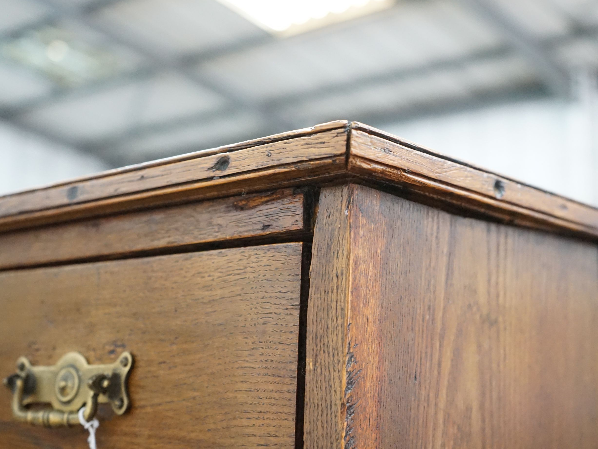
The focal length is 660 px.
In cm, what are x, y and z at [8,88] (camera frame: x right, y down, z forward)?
(-211, -98, 479)

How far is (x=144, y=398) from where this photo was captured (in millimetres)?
553

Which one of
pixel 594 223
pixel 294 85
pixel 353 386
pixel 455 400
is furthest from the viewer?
pixel 294 85

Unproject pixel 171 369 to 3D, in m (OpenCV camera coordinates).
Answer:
(-0.10, 0.12, 0.54)

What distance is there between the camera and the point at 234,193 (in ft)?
1.71

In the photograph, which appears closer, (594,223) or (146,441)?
(146,441)

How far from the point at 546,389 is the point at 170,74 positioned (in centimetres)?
413

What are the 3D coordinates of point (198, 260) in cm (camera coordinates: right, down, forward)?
(-8, 3, 54)

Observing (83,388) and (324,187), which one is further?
(83,388)

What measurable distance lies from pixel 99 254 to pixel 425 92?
4080 millimetres

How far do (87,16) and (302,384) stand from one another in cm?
375

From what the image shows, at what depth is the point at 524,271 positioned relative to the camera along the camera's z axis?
60 cm

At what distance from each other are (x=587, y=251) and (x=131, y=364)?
18.7 inches

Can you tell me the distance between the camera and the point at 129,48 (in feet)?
13.2

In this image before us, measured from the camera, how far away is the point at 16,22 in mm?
3880

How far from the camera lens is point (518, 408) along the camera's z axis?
0.57m

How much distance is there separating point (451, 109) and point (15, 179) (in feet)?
11.4

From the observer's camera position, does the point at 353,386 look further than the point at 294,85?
No

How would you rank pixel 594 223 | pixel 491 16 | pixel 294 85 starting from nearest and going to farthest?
pixel 594 223 → pixel 491 16 → pixel 294 85

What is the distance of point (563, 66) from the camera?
3.90 metres

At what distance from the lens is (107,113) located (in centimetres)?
518

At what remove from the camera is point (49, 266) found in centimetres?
67

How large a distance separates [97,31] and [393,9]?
1.72 m
